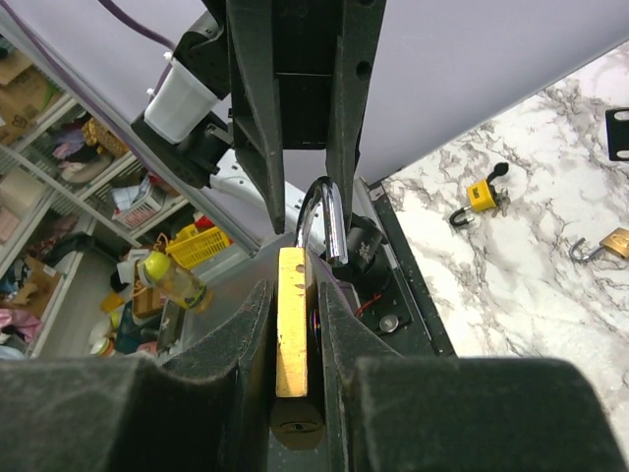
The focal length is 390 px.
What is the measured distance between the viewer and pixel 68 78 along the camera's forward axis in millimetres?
612

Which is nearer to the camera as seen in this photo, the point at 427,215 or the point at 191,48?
the point at 191,48

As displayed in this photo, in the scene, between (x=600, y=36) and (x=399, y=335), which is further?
(x=600, y=36)

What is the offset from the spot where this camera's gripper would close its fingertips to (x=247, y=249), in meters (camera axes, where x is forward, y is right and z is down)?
(0.753, -0.157, 0.006)

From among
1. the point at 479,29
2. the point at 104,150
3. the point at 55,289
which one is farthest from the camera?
the point at 104,150

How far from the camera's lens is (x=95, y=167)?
2132 millimetres

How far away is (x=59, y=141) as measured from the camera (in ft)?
6.911

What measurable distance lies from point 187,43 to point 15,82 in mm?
2114

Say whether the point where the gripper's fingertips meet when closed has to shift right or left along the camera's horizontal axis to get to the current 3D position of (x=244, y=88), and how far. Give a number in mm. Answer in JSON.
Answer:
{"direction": "left", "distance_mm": 33}

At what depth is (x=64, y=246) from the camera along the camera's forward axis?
227.1 centimetres

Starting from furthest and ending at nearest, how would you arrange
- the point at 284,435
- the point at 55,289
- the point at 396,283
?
the point at 55,289 > the point at 396,283 > the point at 284,435

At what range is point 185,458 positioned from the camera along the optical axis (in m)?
0.042

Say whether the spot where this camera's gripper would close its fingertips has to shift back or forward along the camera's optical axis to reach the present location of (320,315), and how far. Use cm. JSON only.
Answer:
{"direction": "back", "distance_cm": 4.1}

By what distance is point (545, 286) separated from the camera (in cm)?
49.8

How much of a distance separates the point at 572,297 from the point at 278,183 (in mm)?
448

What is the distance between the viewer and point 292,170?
32.53 inches

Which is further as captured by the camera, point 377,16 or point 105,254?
point 105,254

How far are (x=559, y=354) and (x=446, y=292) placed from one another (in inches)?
6.55

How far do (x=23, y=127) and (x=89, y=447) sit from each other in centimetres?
242.8

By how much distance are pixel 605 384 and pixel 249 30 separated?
18.76 inches

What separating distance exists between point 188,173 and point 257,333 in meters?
0.488

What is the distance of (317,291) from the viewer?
0.133 meters

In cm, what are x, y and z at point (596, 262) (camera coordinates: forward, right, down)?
(48.1, 35.2, 3.0)

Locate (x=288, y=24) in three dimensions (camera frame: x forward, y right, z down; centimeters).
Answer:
(19.1, -1.4, -10.7)

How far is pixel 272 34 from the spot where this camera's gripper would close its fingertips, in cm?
12.5

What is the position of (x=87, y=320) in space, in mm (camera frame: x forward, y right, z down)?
(2393, -1435, 513)

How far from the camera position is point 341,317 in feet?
0.343
